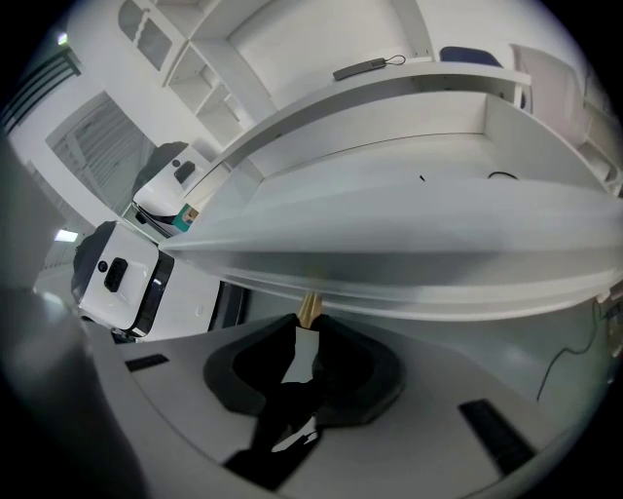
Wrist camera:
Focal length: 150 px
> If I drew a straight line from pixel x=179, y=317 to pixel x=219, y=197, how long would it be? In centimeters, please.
Just about 82.7 cm.
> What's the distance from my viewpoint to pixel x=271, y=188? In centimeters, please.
Somewhere near 33.1 cm.
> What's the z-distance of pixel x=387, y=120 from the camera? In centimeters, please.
About 19.0 cm from the camera.
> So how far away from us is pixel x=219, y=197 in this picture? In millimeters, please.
It's 298 mm away.
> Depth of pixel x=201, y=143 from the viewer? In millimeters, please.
The depth is 865 mm.
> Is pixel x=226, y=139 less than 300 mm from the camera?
No
